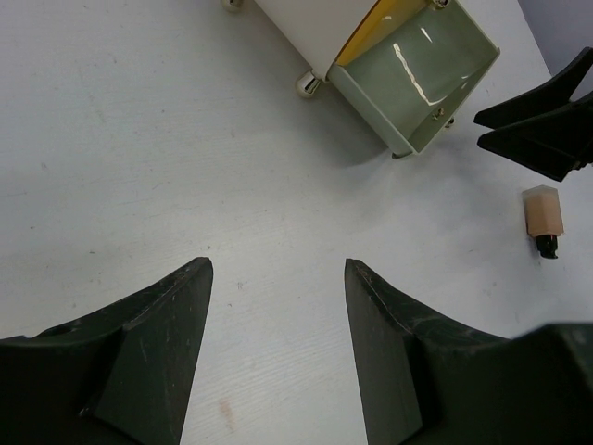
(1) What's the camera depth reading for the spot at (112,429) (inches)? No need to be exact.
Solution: around 3 inches
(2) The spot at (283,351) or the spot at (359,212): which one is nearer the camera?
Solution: the spot at (283,351)
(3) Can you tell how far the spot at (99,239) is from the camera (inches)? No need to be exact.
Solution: around 12 inches
